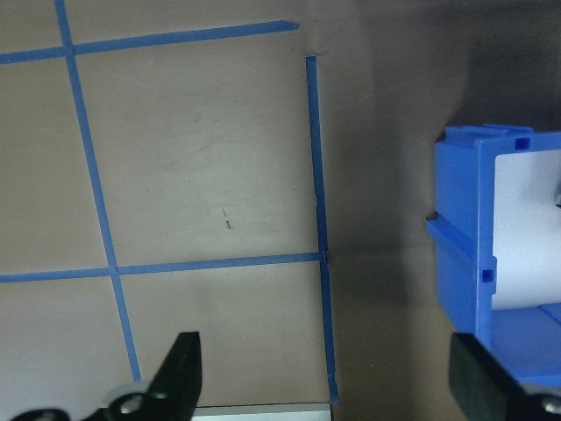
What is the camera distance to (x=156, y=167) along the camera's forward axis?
431mm

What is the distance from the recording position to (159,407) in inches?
4.14

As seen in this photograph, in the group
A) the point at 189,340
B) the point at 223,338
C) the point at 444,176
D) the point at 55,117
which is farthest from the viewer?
the point at 223,338

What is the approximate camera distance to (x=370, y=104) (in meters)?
0.404

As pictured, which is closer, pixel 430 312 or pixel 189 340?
pixel 189 340

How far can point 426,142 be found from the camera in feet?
1.347

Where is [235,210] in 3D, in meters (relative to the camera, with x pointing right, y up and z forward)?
(-0.053, 0.001, 0.439)

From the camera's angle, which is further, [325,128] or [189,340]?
[325,128]

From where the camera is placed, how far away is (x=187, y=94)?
0.411m

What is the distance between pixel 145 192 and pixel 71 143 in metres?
0.091

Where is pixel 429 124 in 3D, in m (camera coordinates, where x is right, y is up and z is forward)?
(0.146, 0.086, 0.406)

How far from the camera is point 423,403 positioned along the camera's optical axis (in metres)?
0.486

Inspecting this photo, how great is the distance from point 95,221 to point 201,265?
127 millimetres

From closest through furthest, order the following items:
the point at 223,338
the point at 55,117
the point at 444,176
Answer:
the point at 444,176 < the point at 55,117 < the point at 223,338

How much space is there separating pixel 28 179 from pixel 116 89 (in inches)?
5.61

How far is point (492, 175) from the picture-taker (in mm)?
284

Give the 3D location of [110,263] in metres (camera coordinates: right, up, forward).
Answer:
(-0.198, -0.060, 0.462)

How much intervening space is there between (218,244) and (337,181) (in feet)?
0.485

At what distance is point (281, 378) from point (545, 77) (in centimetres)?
42.8

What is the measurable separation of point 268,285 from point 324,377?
0.442ft

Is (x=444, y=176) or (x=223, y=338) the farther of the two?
(x=223, y=338)

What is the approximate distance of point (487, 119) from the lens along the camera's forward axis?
40.2 centimetres

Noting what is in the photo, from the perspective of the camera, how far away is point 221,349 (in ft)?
1.582
